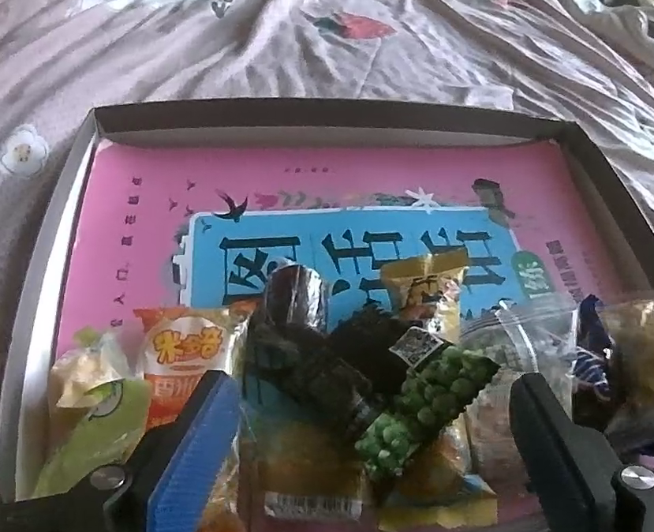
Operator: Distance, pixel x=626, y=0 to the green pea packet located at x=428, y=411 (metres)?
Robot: 1.55 meters
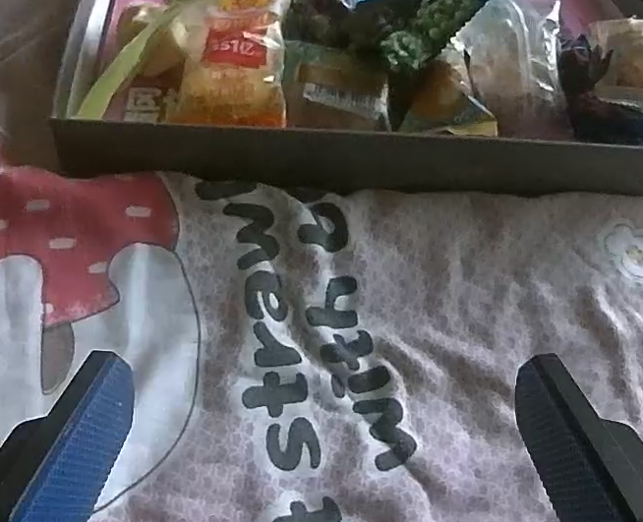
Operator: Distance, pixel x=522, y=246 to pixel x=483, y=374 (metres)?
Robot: 0.06 meters
